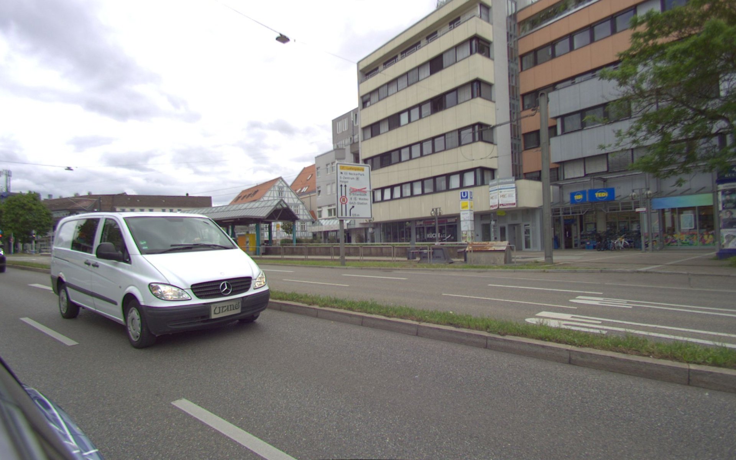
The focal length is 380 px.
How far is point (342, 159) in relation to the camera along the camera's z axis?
169 feet

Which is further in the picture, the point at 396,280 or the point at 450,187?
the point at 450,187

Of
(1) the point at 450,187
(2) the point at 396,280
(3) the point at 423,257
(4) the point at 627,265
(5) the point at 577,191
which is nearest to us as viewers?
(2) the point at 396,280

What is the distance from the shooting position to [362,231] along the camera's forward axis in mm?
50664

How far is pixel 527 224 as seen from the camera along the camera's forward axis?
32.2 meters

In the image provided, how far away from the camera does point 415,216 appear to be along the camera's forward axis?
3948 cm

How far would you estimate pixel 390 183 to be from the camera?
42.6 meters

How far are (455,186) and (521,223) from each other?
6887 mm

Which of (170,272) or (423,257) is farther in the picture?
(423,257)

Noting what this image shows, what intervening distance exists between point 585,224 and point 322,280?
2882cm

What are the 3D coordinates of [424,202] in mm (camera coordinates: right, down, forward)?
(6250, -2502, 38423)

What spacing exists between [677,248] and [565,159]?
10099 millimetres

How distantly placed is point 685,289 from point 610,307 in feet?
17.3

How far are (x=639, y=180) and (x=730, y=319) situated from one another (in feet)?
83.7

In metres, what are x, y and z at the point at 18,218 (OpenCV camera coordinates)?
(-61.87, -1.80, 68.91)

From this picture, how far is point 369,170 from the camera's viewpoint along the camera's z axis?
2126 cm

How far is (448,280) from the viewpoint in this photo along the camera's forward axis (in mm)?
13649

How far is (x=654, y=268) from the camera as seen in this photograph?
14.7 meters

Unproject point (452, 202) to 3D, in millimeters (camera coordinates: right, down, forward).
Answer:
(8407, -2379, 35574)

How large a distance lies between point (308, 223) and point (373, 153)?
2511 cm

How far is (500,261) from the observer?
60.5 feet

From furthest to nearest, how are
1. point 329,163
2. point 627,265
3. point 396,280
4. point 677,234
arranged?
point 329,163, point 677,234, point 627,265, point 396,280

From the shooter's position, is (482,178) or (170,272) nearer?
(170,272)
